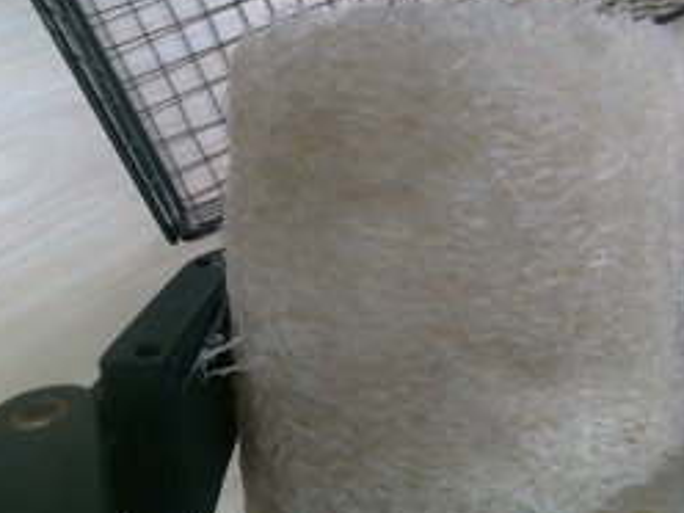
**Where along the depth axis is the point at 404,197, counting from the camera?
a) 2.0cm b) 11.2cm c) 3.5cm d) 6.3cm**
d)

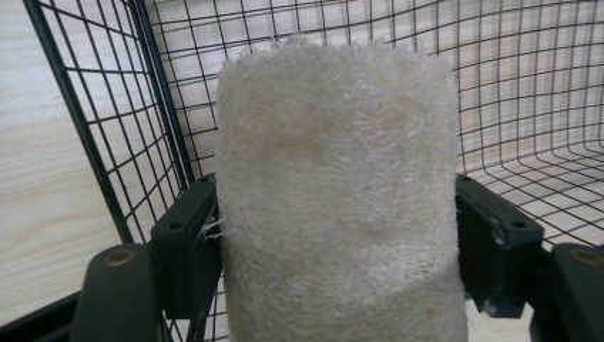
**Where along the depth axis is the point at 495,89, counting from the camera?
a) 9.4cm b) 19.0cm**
b)

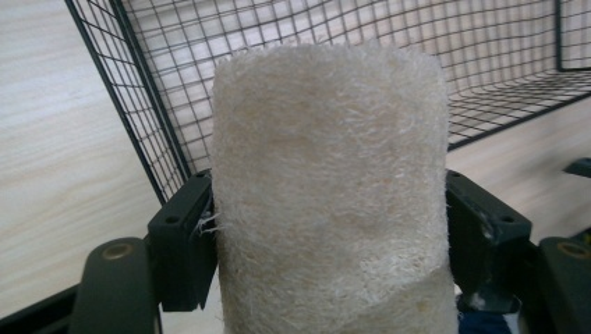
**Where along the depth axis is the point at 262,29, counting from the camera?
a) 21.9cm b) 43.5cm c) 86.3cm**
a)

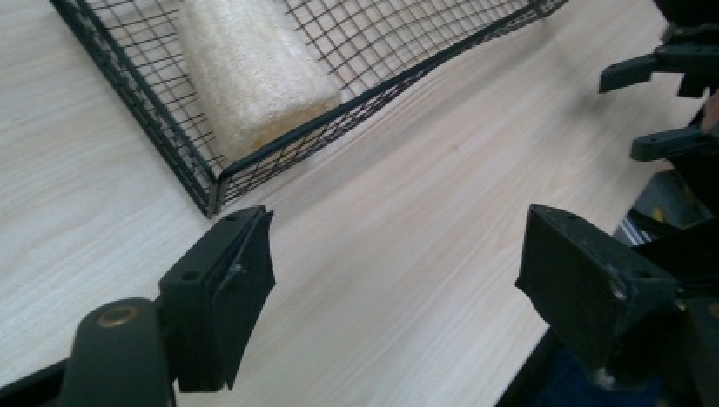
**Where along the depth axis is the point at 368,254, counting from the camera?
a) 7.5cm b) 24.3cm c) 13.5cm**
b)

